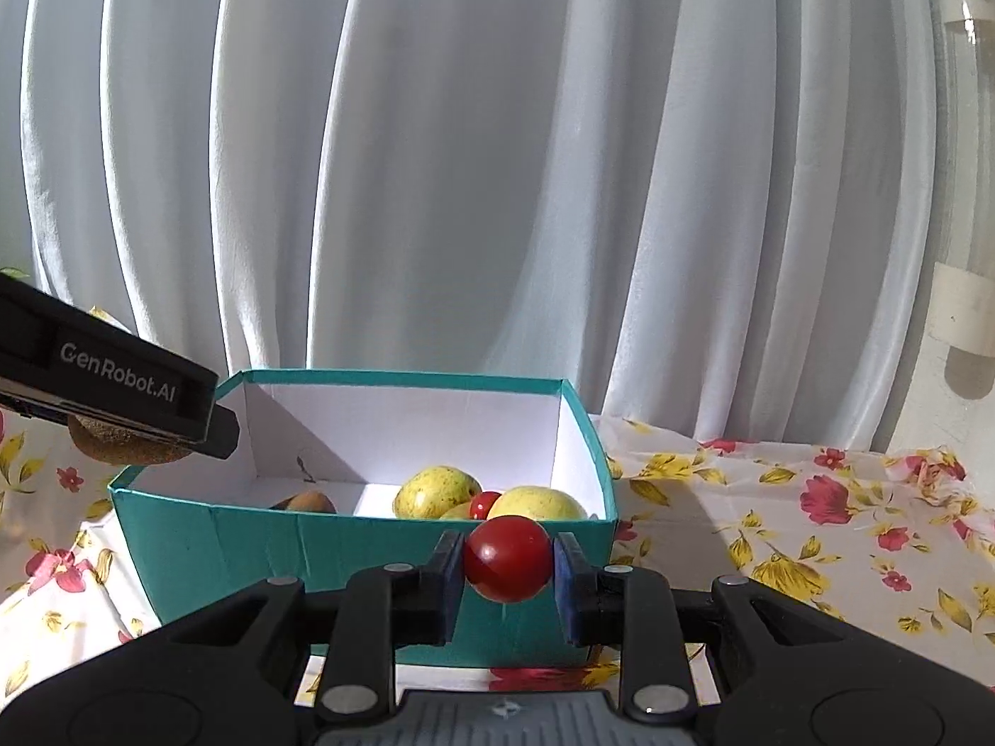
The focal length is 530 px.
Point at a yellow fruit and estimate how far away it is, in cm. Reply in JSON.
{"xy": [540, 503], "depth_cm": 28.0}
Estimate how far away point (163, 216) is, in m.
0.50
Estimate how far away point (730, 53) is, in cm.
40.9
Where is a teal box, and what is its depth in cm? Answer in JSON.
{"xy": [205, 535], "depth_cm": 24.3}
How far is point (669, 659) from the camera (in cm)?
6.5
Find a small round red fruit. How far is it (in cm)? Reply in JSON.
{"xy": [508, 554], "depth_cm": 13.0}
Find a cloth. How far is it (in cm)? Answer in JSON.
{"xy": [890, 544], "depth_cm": 39.8}
